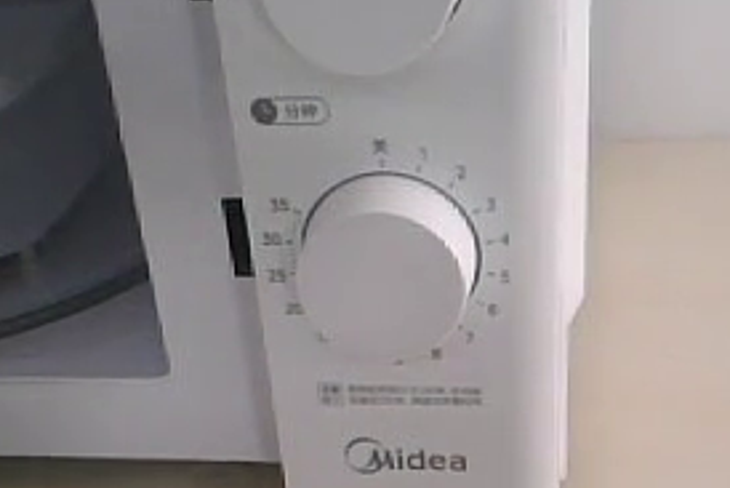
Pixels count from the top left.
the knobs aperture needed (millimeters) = 42
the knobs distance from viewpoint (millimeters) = 320
